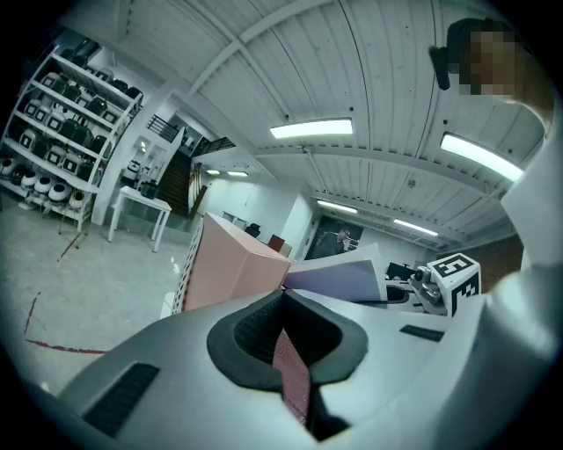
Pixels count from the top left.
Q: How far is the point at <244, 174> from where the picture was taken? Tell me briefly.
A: The camera is 440 centimetres from the point at <244, 174>.
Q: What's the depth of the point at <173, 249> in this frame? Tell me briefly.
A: Approximately 218 centimetres.
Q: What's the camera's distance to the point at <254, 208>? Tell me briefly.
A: 425 centimetres.
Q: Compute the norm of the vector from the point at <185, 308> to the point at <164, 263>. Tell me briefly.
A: Straight line: 222 centimetres.
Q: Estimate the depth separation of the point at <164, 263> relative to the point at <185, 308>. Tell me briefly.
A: It's 142 centimetres deeper.
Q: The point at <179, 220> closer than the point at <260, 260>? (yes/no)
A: No.
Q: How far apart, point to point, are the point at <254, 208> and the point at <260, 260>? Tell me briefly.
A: Approximately 425 centimetres.
